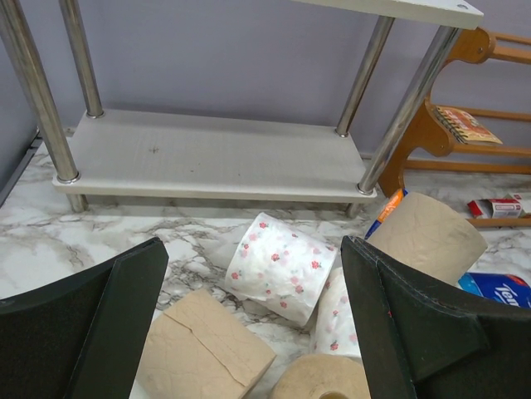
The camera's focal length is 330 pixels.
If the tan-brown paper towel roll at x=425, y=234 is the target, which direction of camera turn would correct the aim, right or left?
right
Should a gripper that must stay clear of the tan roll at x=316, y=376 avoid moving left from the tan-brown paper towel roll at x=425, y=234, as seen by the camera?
yes
